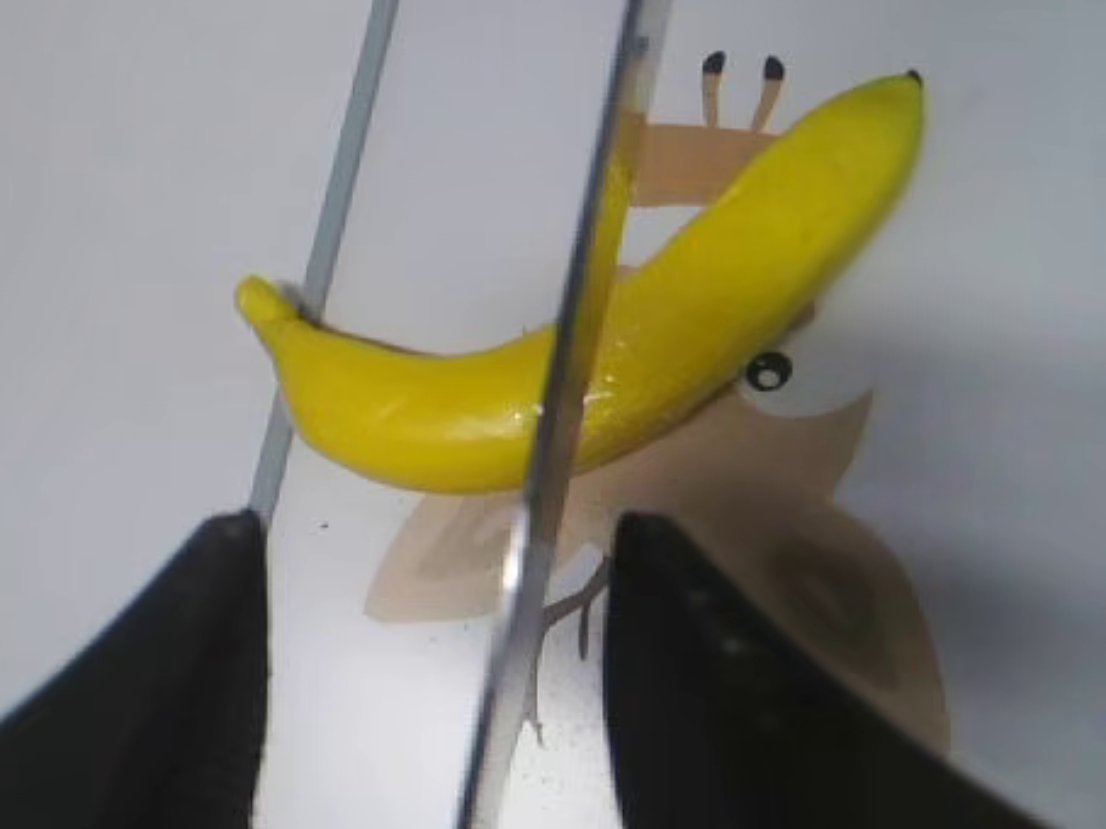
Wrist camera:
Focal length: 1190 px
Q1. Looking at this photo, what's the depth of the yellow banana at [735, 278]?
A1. 10.9 in.

